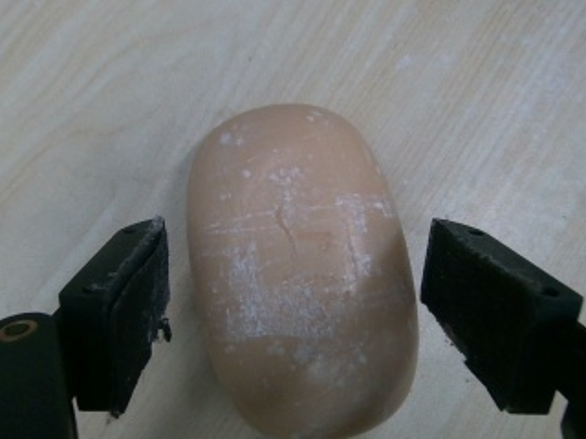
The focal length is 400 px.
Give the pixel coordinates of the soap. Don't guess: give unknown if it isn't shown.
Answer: x=299, y=275
